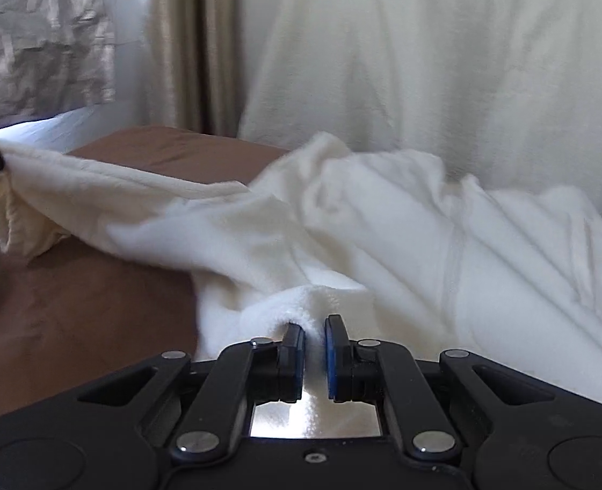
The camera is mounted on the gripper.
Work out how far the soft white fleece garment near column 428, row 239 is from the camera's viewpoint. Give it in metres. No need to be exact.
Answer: 0.42 metres
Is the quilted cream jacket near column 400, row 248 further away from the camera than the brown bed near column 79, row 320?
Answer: Yes
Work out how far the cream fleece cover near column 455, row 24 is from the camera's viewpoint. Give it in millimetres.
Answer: 632 millimetres
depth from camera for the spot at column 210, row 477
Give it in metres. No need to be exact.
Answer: 0.05 metres
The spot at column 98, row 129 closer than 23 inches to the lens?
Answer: No
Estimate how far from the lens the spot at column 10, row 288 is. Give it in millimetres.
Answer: 405 millimetres
